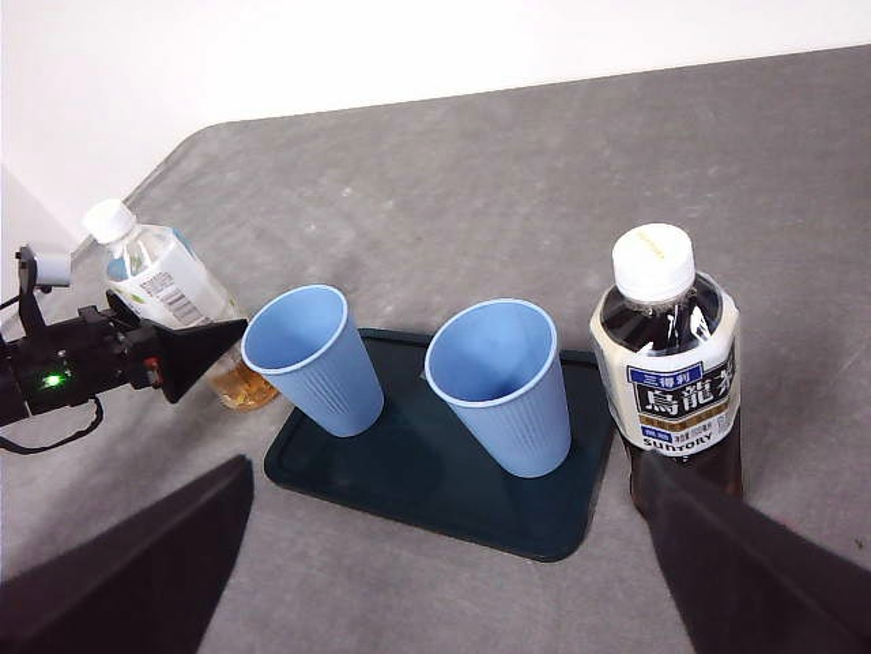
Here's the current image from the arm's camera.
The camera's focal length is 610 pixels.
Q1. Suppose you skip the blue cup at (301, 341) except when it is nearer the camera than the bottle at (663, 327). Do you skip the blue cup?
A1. yes

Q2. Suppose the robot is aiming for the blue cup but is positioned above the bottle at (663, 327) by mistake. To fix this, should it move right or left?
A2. left

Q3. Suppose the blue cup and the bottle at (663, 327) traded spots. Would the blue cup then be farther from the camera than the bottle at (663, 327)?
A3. no

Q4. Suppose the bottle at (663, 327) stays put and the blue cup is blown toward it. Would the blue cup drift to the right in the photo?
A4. yes

